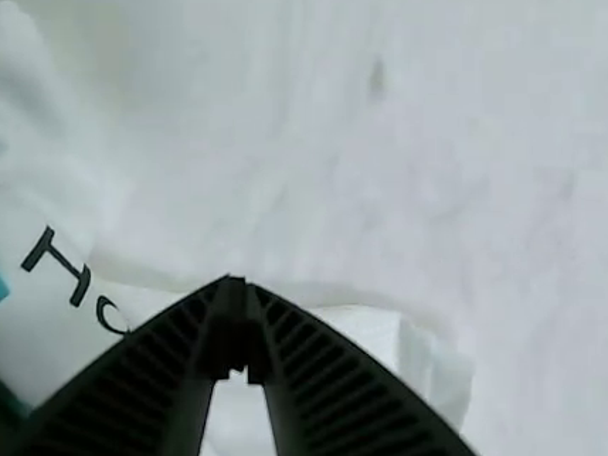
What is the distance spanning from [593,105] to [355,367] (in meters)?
0.113

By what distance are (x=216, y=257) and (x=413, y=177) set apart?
6.0cm

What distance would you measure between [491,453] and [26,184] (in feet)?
0.496

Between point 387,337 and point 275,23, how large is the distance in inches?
3.62

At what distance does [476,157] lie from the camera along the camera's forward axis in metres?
0.178

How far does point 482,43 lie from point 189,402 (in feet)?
0.404

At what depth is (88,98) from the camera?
0.171 m

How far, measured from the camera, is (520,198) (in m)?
0.180

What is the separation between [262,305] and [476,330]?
3.36 inches

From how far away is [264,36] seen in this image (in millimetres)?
170

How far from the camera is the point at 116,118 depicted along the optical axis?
174mm

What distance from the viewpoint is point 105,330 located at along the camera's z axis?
0.156 metres

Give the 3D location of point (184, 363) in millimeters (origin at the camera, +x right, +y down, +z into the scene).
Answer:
(-20, 22, 106)

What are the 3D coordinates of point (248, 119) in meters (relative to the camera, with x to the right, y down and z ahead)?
(-0.015, -0.030, 0.175)

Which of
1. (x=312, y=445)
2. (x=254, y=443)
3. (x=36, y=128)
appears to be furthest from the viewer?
(x=254, y=443)

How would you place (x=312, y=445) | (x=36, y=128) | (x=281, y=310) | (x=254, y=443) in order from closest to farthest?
(x=312, y=445) → (x=281, y=310) → (x=36, y=128) → (x=254, y=443)

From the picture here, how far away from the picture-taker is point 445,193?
7.08 inches

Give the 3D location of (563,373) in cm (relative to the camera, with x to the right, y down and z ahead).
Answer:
(7.5, 4.2, 19.1)

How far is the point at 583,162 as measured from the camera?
17.8 centimetres

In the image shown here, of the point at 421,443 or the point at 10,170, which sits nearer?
the point at 421,443

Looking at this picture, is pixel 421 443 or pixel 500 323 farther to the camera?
pixel 500 323

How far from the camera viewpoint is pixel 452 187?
0.179 m

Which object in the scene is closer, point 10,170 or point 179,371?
point 179,371
